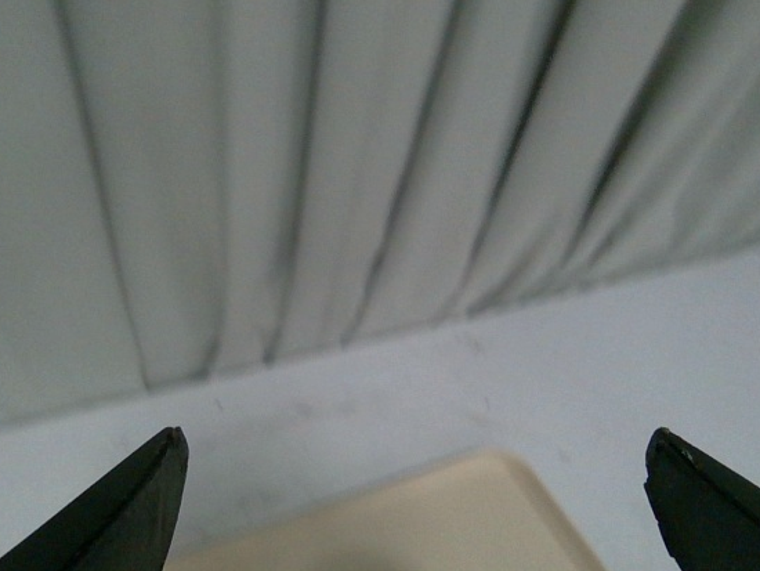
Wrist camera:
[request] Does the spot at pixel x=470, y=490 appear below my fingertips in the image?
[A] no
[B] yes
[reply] B
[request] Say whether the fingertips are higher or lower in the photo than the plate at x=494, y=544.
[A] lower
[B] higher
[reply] B
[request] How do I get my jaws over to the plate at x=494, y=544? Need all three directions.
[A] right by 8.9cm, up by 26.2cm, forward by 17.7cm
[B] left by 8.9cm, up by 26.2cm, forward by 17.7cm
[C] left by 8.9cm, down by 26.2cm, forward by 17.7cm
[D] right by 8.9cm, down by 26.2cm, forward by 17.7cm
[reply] D
